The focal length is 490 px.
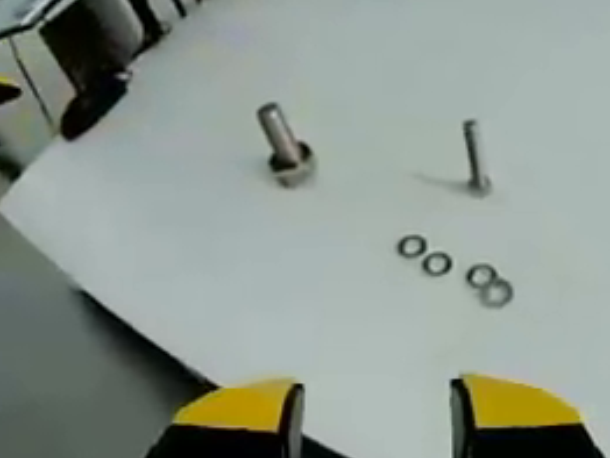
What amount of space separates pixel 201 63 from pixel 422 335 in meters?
0.477

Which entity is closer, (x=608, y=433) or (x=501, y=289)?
(x=608, y=433)

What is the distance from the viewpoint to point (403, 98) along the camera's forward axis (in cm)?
41.9

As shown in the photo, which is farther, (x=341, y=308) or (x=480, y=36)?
(x=480, y=36)

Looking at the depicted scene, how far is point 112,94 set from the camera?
0.629 m

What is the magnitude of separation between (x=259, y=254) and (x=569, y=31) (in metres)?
0.358

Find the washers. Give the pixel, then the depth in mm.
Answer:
(448,268), 299 mm

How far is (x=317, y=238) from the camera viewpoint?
0.355 meters

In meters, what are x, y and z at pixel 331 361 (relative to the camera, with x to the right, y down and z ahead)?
(0.015, 0.080, 0.291)

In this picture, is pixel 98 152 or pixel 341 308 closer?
pixel 341 308

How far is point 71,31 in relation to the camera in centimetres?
220.1

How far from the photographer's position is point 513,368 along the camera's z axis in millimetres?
246

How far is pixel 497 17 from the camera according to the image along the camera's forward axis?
45.3 cm

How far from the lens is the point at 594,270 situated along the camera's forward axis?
0.259 metres

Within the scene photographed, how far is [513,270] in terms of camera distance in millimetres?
282

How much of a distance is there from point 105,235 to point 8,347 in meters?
0.152

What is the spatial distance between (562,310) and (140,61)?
2.193 feet

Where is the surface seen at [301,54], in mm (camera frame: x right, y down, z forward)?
(-6, -196, 532)
